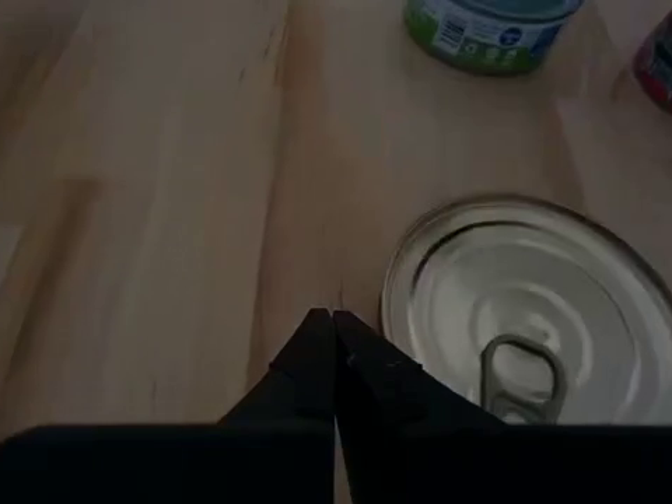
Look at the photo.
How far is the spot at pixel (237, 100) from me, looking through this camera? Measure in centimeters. Somewhere near 21.6 centimeters.
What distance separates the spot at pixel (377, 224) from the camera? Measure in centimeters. I'd say 19.2 centimeters.
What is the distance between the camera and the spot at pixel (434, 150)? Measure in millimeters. Looks like 217 millimeters.
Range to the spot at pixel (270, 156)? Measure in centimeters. About 20.2 centimeters.
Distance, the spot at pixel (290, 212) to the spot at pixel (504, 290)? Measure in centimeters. It's about 9.1 centimeters.
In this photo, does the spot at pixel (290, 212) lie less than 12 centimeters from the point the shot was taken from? No.
